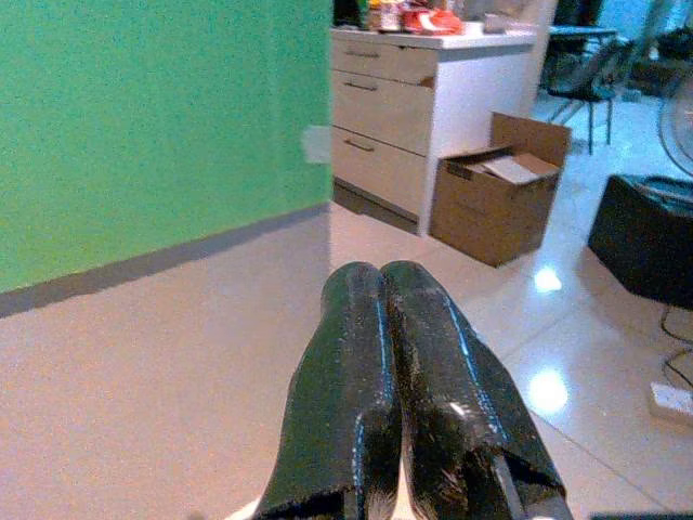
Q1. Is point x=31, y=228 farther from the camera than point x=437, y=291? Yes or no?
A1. yes

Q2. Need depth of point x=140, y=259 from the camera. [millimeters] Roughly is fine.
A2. About 453 mm.

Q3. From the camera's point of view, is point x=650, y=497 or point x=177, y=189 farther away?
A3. Looks like point x=650, y=497.

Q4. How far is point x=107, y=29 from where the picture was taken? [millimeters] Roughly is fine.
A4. Estimated at 358 mm.

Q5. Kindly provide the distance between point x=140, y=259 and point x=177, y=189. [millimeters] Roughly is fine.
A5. Around 83 mm.

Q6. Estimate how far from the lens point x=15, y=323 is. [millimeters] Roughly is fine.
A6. Roughly 408 mm from the viewpoint.

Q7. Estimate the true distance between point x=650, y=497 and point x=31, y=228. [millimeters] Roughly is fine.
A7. 1055 mm or so.

